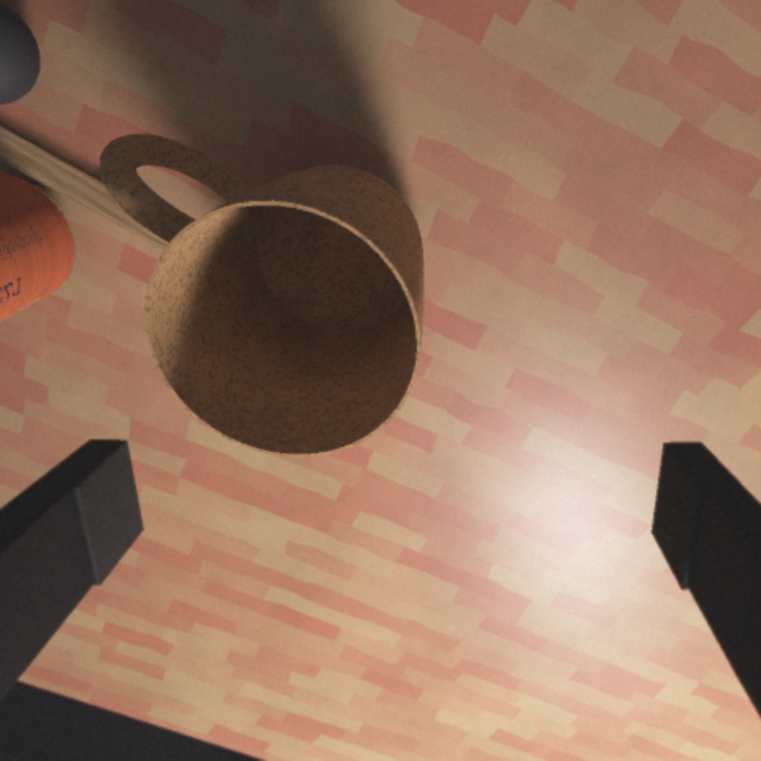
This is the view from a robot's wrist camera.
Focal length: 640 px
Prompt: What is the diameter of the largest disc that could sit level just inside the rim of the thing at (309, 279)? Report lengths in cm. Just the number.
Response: 8

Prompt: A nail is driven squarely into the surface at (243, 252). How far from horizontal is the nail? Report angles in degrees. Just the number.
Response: 4

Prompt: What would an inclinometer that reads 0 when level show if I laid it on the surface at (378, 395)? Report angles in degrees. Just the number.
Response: 88

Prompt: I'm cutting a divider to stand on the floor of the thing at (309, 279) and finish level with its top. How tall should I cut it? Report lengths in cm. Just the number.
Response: 9

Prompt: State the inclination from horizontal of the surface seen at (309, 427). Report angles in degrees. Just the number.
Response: 89

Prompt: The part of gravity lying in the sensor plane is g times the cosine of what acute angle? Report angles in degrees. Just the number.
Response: 62

